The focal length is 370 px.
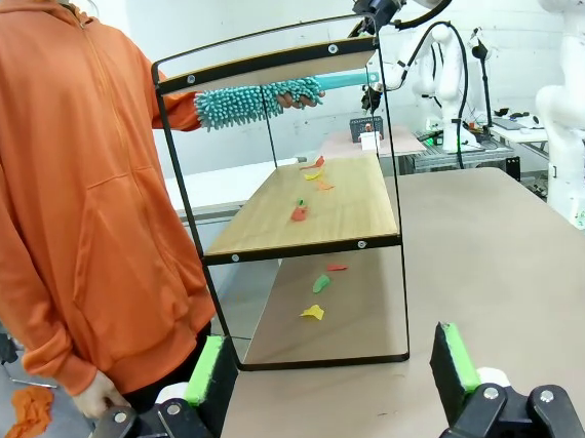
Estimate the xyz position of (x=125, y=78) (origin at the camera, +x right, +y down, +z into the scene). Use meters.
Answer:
(-0.282, -0.238, 0.556)

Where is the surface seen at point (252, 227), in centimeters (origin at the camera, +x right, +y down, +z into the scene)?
(-4.6, 0.9, 42.8)

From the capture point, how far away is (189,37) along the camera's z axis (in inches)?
97.79

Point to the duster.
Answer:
[246, 101]

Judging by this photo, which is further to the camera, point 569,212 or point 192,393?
point 569,212

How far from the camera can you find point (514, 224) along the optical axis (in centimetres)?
65.8

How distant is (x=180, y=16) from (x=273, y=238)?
256.0cm

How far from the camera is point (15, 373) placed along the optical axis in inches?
63.16

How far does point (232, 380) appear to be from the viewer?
0.130 m

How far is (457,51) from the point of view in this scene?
169.7 cm

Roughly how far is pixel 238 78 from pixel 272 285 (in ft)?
1.234

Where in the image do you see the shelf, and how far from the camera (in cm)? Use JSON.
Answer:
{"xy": [355, 206], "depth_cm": 42.9}

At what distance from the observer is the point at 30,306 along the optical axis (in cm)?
38.5

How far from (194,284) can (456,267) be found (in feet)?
1.515

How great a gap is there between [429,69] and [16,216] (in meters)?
2.763

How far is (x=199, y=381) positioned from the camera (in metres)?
0.110

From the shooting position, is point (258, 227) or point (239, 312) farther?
point (239, 312)

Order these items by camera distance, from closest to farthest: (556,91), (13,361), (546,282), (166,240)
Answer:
(546,282), (166,240), (556,91), (13,361)

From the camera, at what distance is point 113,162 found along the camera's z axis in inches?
19.58
